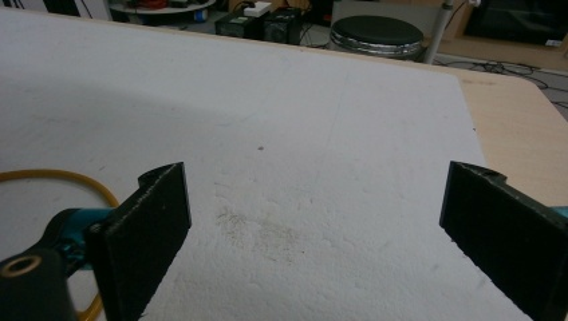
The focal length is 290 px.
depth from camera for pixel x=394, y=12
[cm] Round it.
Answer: around 155 centimeters
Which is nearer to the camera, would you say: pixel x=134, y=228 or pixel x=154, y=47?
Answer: pixel x=134, y=228
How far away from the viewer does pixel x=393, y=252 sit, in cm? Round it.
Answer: around 16 centimeters
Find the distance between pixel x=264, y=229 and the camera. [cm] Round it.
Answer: around 17 centimeters
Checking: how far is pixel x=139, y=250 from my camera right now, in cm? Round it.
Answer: around 7 centimeters
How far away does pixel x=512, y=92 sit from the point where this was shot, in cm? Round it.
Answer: around 34 centimeters
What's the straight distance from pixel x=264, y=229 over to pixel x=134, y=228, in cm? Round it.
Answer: around 11 centimeters
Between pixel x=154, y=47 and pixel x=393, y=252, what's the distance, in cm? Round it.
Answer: around 38 centimeters
